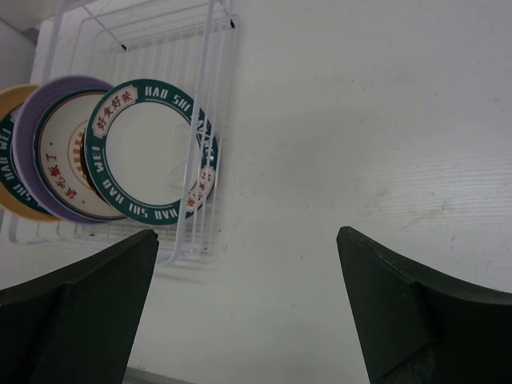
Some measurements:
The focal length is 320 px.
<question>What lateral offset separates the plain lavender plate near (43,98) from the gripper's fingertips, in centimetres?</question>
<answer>Relative to the jaws, the side-to-side position of the plain lavender plate near (43,98) is 24.8 centimetres to the left.</answer>
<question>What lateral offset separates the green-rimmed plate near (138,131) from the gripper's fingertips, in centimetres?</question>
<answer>Relative to the jaws, the side-to-side position of the green-rimmed plate near (138,131) is 14.0 centimetres to the left.</answer>
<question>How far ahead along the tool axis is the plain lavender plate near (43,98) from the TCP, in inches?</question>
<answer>The plain lavender plate near (43,98) lies ahead of the gripper tips, along the gripper axis, by 9.7 inches.</answer>
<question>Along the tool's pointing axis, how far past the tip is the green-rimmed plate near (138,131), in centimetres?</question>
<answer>The forward offset of the green-rimmed plate near (138,131) from the gripper's fingertips along the tool axis is 22.5 centimetres.</answer>
